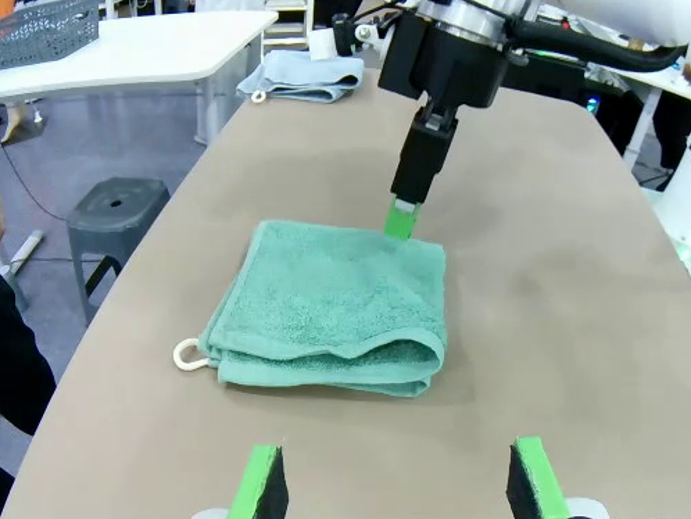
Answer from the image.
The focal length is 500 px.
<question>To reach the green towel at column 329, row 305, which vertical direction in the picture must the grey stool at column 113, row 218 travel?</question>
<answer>Down</answer>
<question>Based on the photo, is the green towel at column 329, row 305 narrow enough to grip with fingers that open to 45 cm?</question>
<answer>Yep</answer>
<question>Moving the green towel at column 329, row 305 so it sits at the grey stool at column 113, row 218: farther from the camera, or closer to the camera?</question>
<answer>Farther</answer>
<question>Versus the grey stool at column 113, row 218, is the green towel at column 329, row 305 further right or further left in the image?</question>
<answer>Right</answer>
